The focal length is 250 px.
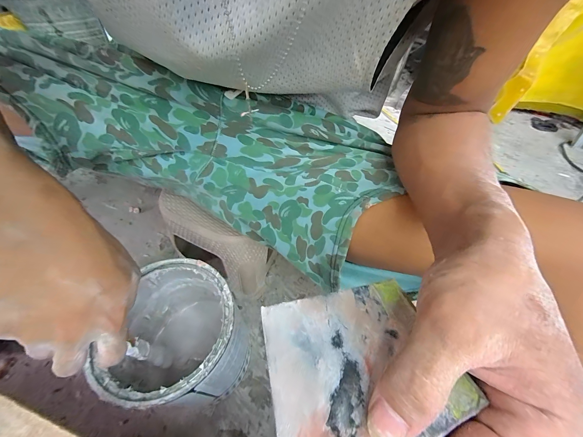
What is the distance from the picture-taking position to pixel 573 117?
1.016 m

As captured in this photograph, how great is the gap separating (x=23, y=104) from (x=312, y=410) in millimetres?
452

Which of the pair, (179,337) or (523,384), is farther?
(179,337)

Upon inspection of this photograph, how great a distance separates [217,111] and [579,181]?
3.759 ft

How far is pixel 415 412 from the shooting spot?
0.102 m

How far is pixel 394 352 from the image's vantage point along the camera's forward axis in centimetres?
14.1

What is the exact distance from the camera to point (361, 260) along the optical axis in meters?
0.347

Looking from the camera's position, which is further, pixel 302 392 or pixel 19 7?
pixel 19 7

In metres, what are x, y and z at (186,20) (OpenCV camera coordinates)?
(-0.074, -0.140, 0.176)

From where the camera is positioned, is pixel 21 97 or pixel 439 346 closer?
pixel 439 346

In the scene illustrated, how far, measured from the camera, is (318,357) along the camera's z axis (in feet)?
0.499

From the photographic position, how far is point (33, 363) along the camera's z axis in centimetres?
44.7

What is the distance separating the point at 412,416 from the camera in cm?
10.5

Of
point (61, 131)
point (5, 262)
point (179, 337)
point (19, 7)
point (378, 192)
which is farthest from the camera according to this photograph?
point (19, 7)

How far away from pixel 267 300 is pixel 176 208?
0.259 m

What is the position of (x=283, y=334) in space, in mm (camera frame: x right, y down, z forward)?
(-5, 79, 171)

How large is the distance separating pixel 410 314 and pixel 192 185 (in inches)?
12.53

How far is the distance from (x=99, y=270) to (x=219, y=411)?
0.348 m

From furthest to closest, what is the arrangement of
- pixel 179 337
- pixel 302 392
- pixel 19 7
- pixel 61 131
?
pixel 19 7, pixel 179 337, pixel 61 131, pixel 302 392

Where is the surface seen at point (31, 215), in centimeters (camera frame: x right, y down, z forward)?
(-18.2, -0.2, 17.5)

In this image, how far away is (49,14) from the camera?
103.2 centimetres

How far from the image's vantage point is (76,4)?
3.495 feet

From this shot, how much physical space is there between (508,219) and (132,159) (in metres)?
0.417
